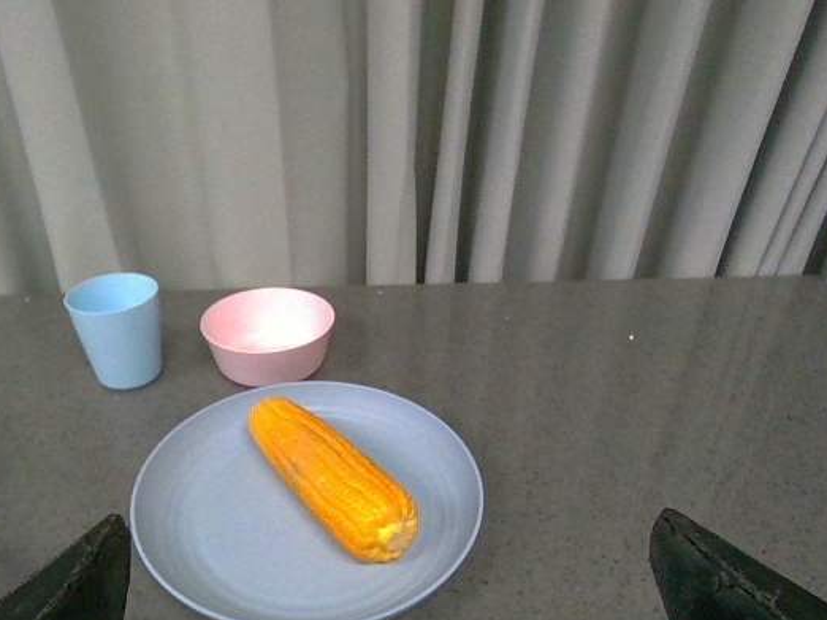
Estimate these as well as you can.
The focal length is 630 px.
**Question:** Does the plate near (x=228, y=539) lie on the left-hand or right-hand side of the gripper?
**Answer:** left

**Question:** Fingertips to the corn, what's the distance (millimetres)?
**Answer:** 279 millimeters

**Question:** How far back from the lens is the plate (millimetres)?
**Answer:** 399 millimeters

